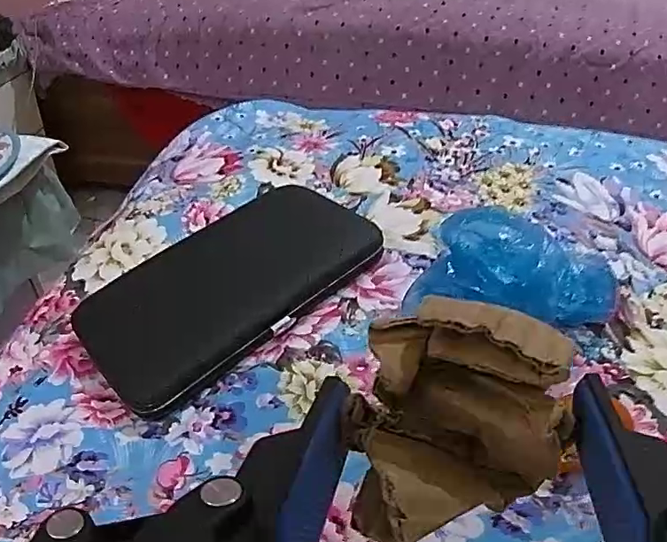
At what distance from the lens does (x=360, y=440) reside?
11.4 centimetres

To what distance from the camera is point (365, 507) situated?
0.115 meters

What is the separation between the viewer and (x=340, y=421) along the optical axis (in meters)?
0.110

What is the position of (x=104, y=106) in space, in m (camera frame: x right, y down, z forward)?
(-0.545, -0.364, 1.155)

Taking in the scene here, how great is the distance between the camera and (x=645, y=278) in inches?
9.81

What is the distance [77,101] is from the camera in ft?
3.858

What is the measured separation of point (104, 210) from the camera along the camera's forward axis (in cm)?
127.3

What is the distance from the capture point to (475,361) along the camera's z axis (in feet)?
0.340

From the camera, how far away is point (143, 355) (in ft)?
0.736

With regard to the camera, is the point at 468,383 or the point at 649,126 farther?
the point at 649,126

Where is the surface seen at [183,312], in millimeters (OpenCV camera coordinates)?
(-69, 18, 243)

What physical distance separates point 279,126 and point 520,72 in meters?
0.577

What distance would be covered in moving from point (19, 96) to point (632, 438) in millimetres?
1420

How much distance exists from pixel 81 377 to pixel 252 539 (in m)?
0.189

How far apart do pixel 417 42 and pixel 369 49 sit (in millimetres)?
85

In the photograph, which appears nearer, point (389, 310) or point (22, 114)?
point (389, 310)

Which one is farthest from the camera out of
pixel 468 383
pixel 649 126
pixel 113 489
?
pixel 649 126

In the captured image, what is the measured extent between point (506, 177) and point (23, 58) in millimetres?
1263

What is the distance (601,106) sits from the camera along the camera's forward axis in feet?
2.618

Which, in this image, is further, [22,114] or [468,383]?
[22,114]

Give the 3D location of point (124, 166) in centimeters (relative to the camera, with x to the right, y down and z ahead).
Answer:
(-51.4, -24.2, 124.2)

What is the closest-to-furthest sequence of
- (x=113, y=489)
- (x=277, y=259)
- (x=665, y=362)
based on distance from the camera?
1. (x=113, y=489)
2. (x=665, y=362)
3. (x=277, y=259)

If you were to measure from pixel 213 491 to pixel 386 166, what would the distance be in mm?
288
